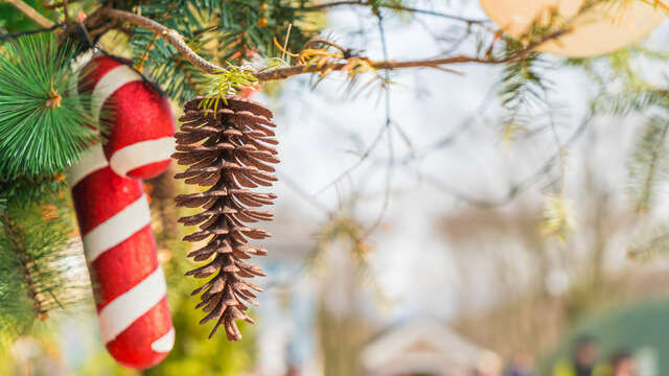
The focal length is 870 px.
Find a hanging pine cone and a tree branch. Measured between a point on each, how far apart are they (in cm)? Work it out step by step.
Hanging pine cone: at (227, 201), depth ≈ 48.2 cm
Tree branch: at (310, 68), depth ≈ 48.8 cm
Difference across the image ≈ 8.7 cm
Depth difference = 48.8 − 48.2 = 0.6 cm
Distance = √(difference across the image² + depth difference²) = √(8.7² + 0.6²) = 8.7 cm
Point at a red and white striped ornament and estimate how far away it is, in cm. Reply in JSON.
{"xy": [122, 262], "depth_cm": 59.8}
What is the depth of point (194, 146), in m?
0.481
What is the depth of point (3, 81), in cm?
52.4
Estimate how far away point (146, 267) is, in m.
0.606
